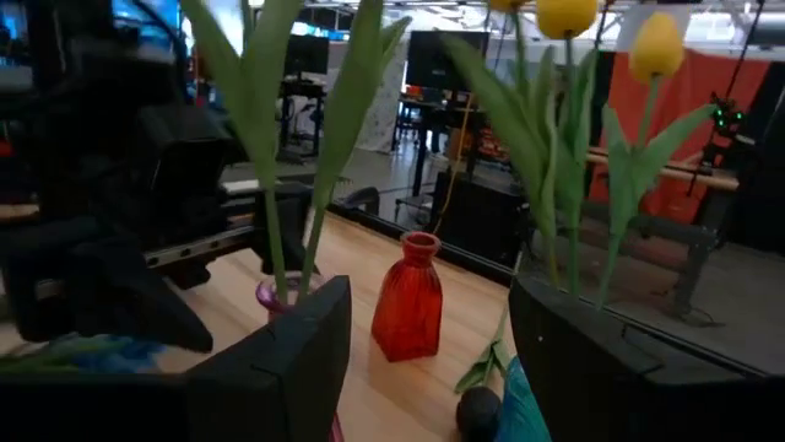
In your own frame, how far and which ways do you need to move to touch the green stem at pixel <655, 79>? right by 162 mm, up by 53 mm, forward by 184 mm
Please estimate how far the red vase at pixel <407, 317> lies ahead of the gripper tips along its pointing axis. 209 mm
What two moves in the plane normal to the approach direction would put the TCP in line with the red vase at pixel <407, 317>? left by 1 mm, down by 149 mm
